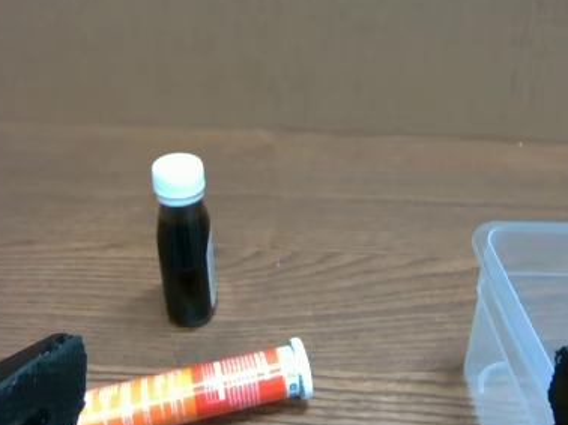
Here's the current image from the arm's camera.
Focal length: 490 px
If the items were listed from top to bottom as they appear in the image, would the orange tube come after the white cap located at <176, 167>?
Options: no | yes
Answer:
yes
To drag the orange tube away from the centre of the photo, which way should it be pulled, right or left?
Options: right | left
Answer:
left
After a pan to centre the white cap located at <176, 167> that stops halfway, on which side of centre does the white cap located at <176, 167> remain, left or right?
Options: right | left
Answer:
left
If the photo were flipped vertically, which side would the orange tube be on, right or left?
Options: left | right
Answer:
left
